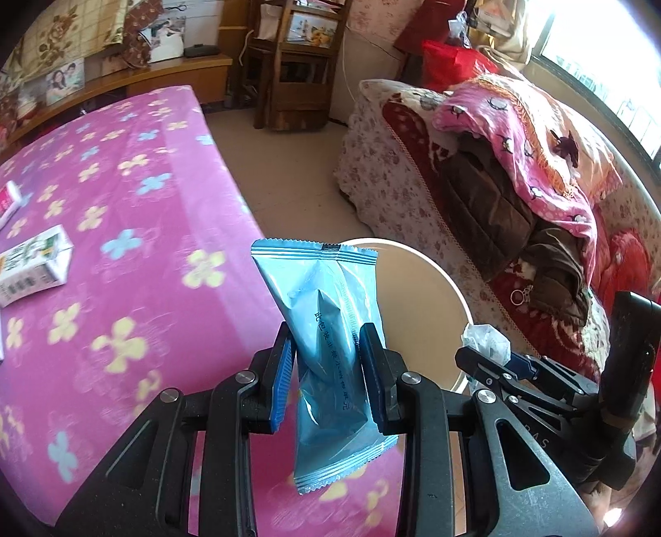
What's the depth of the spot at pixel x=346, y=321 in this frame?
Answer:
10.6 cm
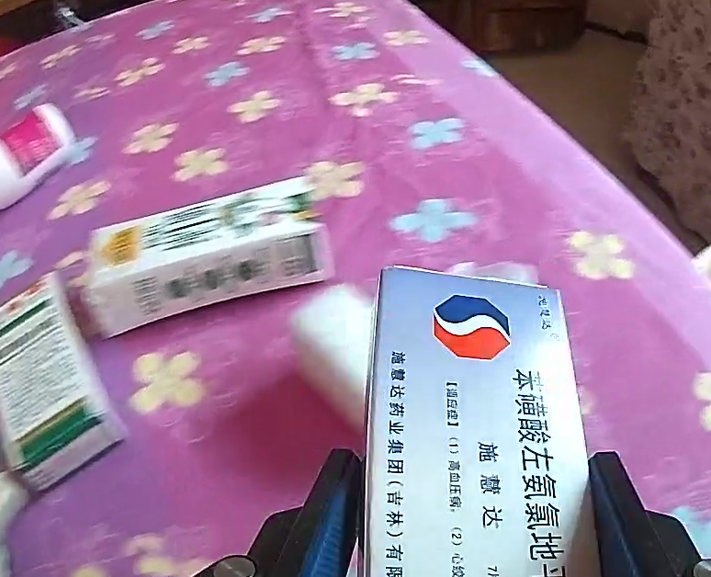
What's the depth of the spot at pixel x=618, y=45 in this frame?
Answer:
146.7 cm
